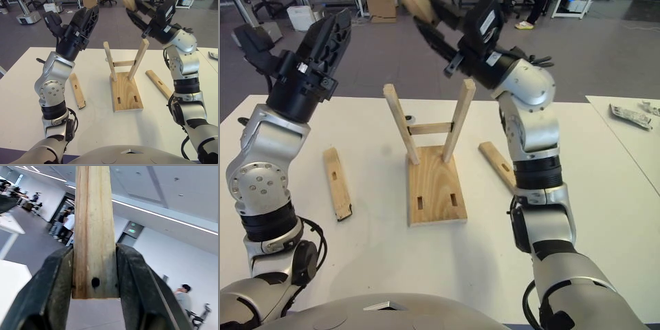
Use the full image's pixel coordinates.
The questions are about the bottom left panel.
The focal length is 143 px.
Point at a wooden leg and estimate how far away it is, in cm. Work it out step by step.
Pixel: (91, 197)
Edge pixels: (75, 211), (113, 211)
Size in the image = 113 - 75 = 38 px
Actual size ≈ 2.7 cm
Depth = focal length * actual size / size in the image = 143 * 2.7 / 38 = 10.2 cm
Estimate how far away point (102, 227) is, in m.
0.096
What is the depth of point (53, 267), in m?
0.068
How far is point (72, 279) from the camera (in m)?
0.087
